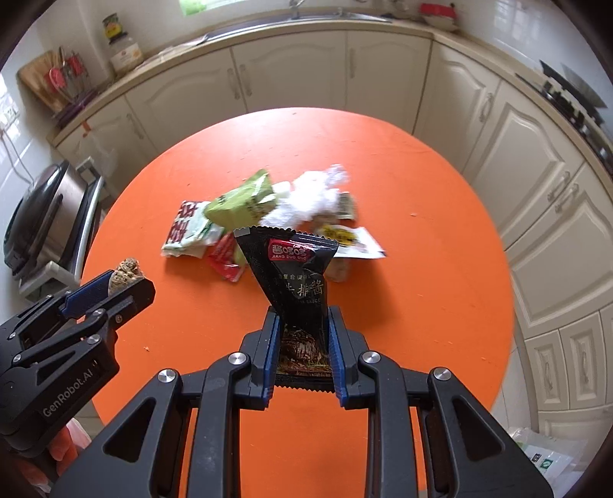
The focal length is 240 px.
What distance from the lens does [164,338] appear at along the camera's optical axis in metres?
0.189

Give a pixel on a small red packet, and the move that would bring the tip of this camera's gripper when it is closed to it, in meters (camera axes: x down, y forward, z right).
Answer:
[226,258], offset (-0.029, 0.084, -0.071)

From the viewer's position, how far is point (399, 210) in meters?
0.229

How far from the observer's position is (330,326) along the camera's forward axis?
0.101 m

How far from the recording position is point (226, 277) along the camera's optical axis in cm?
21.0

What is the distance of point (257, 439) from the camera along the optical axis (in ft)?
0.469

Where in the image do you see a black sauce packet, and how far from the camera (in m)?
(295,276), 0.106 m

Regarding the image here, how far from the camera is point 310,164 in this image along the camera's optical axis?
0.893 ft

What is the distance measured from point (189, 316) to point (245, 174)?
0.178 meters

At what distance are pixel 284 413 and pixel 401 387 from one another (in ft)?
0.439

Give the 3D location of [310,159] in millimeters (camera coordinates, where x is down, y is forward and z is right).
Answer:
(-113, 276, 12)

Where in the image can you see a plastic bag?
(548, 456)

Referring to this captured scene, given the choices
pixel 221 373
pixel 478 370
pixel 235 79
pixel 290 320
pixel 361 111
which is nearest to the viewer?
pixel 221 373

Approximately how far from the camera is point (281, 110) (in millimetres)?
345

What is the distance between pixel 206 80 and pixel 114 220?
67.6 cm

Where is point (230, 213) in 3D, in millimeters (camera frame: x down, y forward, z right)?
(-32, 188, -59)

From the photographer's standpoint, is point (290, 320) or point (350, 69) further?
point (350, 69)

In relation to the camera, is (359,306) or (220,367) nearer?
(220,367)

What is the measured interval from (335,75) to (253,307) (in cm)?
94.0

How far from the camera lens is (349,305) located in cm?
19.0
